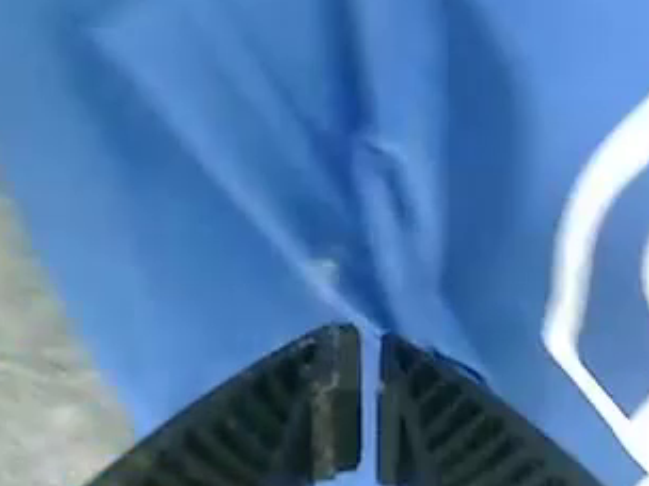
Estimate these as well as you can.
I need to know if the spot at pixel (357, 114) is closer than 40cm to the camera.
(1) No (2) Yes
(2)
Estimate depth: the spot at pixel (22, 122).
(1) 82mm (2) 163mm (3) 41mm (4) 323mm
(2)
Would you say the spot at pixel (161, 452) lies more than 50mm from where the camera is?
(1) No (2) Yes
(2)
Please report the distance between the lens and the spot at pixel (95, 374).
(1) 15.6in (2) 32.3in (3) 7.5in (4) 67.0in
(3)
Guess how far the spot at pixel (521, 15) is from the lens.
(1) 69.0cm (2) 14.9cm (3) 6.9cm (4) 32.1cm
(2)
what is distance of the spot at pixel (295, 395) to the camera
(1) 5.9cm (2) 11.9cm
(2)
